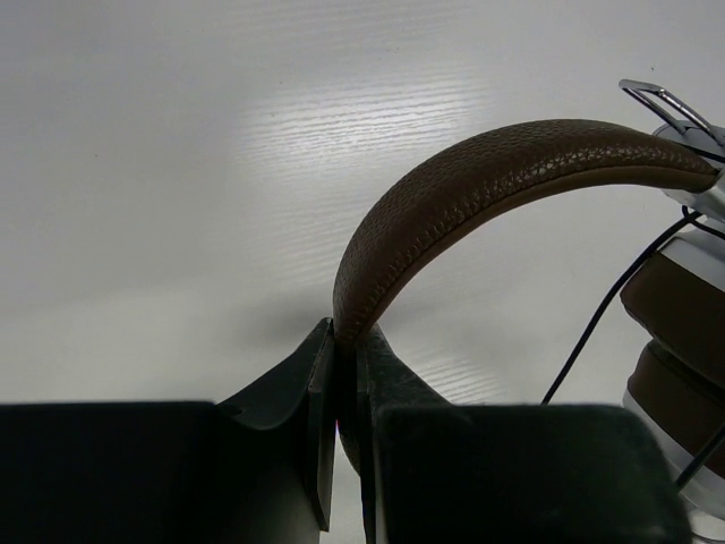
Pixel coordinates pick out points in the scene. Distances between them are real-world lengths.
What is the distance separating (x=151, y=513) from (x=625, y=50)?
0.418 m

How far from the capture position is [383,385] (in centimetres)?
8.8

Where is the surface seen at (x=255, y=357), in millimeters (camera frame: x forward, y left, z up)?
(273, 68, -49)

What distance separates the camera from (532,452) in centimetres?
3.2

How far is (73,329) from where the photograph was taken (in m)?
0.246

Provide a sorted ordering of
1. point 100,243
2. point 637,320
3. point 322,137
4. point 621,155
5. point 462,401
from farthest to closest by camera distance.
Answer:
point 462,401
point 322,137
point 100,243
point 637,320
point 621,155

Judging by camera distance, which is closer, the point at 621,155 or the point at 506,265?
the point at 621,155

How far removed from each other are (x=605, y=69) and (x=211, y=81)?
28.4 centimetres

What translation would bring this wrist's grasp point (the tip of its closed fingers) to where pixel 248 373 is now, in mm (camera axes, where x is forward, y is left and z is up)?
(123, 66, -42)

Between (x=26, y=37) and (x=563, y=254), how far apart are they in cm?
35.8

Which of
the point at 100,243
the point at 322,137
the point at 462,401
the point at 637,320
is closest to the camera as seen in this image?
the point at 637,320

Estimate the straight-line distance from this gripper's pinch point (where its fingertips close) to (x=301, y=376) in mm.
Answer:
57

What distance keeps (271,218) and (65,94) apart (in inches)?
5.06

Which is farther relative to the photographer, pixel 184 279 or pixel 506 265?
pixel 506 265

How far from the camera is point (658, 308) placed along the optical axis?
0.501ft

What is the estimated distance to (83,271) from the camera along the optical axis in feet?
0.807

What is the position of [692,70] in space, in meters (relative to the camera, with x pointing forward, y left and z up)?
(0.352, -0.263, 0.167)

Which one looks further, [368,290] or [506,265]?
[506,265]

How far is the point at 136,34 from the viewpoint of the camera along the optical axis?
9.78 inches

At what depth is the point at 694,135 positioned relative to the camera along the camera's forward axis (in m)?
0.115

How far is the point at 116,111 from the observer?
0.247 meters

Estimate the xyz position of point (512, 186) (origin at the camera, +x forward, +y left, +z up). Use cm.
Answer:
(9.9, -3.3, 2.1)

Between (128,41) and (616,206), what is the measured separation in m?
0.349

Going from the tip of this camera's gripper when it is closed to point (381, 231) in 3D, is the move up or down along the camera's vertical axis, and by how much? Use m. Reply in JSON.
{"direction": "up", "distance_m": 0.028}

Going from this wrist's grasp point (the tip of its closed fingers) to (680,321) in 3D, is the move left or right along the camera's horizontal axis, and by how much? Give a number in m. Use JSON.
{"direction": "right", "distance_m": 0.111}

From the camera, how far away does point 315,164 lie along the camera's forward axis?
27.8 cm

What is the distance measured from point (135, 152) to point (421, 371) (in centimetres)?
22.3
